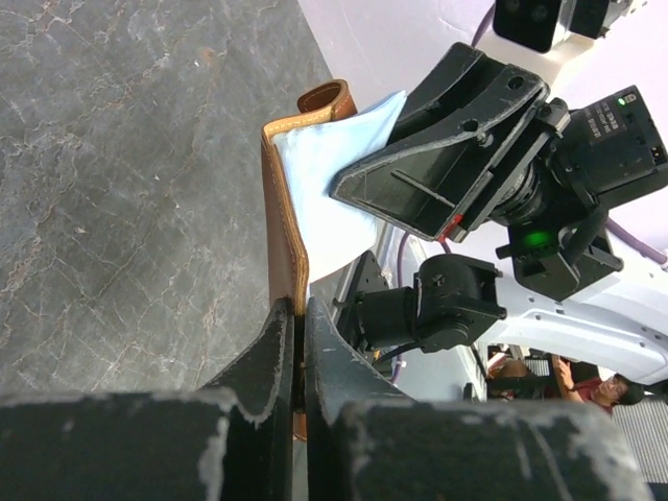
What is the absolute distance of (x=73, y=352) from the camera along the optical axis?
22.3 cm

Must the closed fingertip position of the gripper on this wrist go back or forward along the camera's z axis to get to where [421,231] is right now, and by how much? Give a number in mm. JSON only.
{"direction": "forward", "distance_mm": 105}

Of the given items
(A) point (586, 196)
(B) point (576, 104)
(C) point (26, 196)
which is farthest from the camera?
(B) point (576, 104)

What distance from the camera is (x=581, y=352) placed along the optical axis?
0.457 meters

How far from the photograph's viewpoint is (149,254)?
0.280m

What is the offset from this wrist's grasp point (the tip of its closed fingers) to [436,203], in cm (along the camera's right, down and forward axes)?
(6.8, -4.6, 10.8)

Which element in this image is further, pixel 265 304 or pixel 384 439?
pixel 265 304

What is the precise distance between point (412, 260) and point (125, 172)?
0.514m

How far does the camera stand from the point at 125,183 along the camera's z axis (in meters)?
0.275

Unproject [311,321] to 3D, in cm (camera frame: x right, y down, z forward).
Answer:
(-0.6, 1.8, 11.6)

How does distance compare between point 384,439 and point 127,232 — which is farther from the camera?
point 127,232

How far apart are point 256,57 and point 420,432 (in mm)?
475

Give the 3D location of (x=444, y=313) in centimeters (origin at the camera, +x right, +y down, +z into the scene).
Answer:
(10.4, 6.0, 43.5)

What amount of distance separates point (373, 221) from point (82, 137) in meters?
0.176

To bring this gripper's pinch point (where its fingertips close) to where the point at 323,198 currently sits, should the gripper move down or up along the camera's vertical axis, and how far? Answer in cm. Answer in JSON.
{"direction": "up", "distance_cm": 4.3}

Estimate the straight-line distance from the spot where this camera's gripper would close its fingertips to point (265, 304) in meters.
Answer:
0.234

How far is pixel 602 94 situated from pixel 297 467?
669mm

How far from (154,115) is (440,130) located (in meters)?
0.199

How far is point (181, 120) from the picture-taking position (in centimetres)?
33.2

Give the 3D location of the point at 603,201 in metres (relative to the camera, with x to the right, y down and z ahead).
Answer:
(0.185, -0.033, 0.319)

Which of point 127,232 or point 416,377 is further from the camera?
point 416,377

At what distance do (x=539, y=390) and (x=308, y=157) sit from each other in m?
3.553

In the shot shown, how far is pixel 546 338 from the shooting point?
44.9 centimetres

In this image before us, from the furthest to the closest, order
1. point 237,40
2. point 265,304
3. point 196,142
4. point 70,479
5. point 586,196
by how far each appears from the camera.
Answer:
point 237,40, point 265,304, point 196,142, point 586,196, point 70,479

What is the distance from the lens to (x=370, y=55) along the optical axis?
2.072 ft

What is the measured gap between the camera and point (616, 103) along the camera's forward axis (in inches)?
11.24

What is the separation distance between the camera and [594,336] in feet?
1.441
